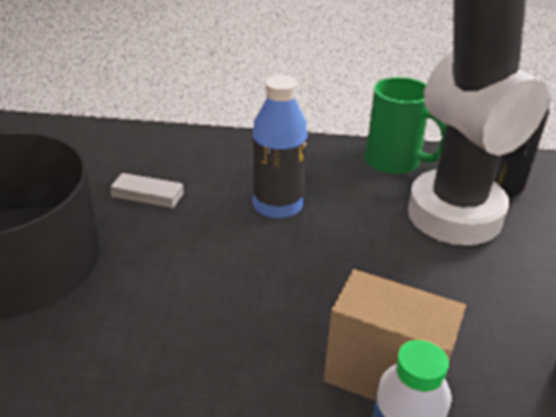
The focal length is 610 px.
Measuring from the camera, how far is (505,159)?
66.0 cm

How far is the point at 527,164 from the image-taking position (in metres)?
0.670

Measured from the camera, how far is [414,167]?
743mm

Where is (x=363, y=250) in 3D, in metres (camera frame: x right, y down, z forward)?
(0.087, 0.043, 0.623)

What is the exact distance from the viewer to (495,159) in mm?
598

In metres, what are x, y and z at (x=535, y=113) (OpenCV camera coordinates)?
(0.234, -0.086, 0.566)

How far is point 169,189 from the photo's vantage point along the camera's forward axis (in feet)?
2.216

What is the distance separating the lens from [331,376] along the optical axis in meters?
0.484

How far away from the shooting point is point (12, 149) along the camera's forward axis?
61.8 centimetres

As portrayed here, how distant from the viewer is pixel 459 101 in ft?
1.846

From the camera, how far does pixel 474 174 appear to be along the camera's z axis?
60.1cm
